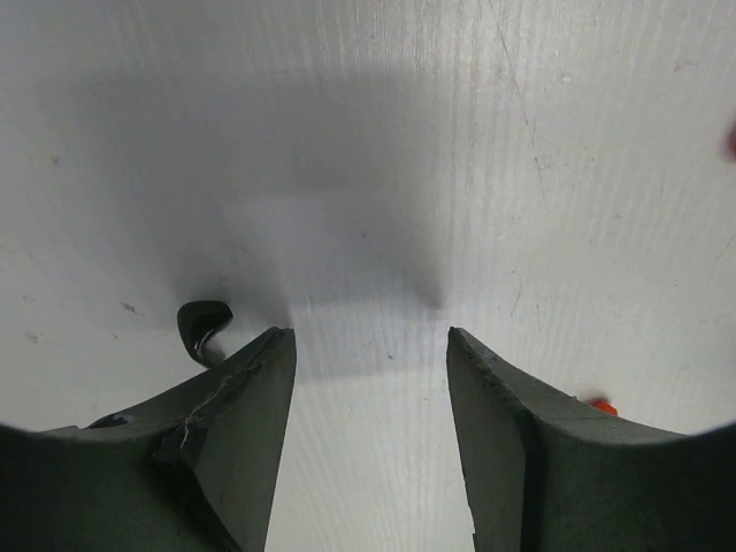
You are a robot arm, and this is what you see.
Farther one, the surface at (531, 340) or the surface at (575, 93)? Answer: surface at (531, 340)
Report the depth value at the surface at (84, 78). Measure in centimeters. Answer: 10.6
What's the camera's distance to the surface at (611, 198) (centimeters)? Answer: 13.9
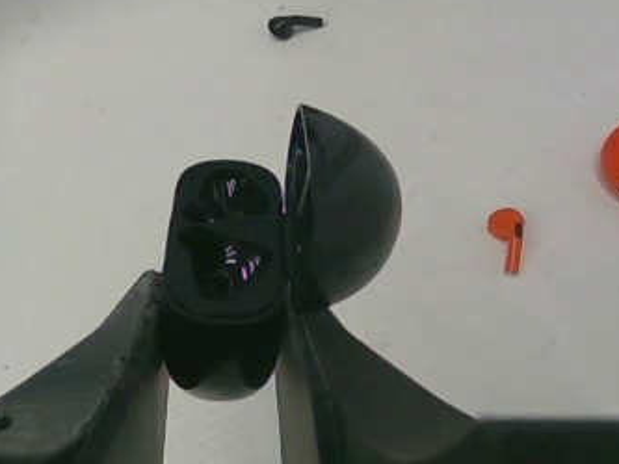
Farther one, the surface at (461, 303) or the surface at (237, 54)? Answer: surface at (237, 54)
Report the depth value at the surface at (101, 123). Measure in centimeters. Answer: 40.5
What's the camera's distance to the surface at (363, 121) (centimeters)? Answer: 39.5
